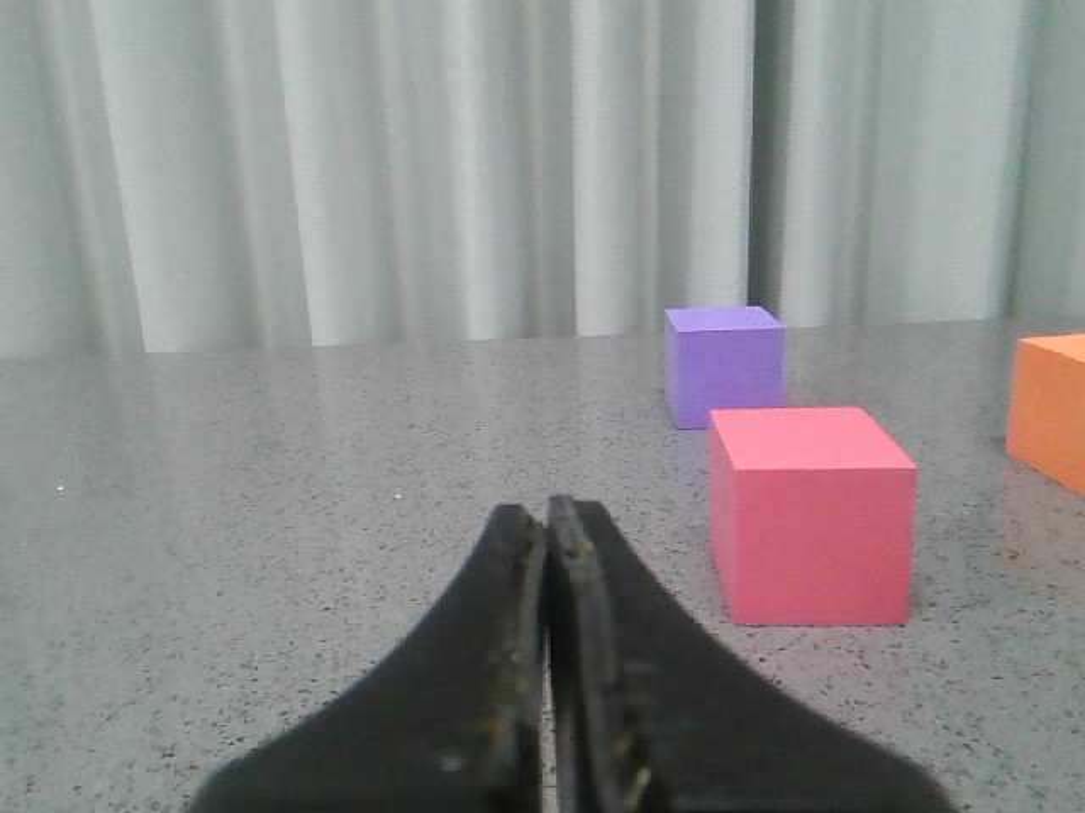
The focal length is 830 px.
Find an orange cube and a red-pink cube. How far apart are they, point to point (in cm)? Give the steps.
Orange cube: at (1045, 436), depth ~ 40.4 cm
Red-pink cube: at (811, 486), depth ~ 28.0 cm
Offset across the image ~ 15.2 cm
Depth offset = 40.4 - 28.0 = 12.4 cm
Total distance = sqrt(offset across the image**2 + depth offset**2) = sqrt(15.2**2 + 12.4**2) = 19.6 cm
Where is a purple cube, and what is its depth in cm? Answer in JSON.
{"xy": [724, 351], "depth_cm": 47.3}
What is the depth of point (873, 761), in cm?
6.1
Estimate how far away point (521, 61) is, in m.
0.680
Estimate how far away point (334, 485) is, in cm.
43.1
